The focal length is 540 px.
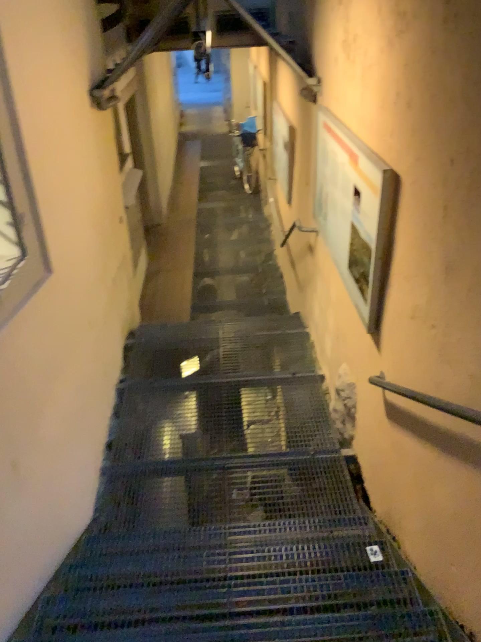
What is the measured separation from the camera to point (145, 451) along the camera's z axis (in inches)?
150

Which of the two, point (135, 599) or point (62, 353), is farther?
point (62, 353)

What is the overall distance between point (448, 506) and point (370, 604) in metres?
0.55

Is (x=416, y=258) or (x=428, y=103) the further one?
(x=416, y=258)

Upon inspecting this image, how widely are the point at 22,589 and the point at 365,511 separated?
6.31 feet

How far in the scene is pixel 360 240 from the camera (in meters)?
3.12

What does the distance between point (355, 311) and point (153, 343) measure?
223 cm

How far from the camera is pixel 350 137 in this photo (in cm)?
326

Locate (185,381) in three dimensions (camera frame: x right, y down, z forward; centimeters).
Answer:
(-45, 56, 445)

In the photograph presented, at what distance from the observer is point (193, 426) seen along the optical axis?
399 centimetres

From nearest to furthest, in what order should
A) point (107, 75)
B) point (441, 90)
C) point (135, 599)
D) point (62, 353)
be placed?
point (441, 90) < point (135, 599) < point (62, 353) < point (107, 75)

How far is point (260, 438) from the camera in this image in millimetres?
3836

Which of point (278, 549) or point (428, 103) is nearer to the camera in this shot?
point (428, 103)

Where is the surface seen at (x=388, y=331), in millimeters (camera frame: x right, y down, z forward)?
(761, 87, 2742)

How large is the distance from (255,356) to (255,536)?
6.65 ft

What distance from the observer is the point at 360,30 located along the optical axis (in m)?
3.04

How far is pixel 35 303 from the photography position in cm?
279

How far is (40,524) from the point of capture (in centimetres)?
263

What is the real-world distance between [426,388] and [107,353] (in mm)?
2724

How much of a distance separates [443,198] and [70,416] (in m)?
2.38

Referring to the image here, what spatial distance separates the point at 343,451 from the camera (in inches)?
146

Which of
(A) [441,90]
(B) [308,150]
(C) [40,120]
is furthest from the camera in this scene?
(B) [308,150]

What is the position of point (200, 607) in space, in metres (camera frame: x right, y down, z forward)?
(-0.17, 1.26, 2.32)
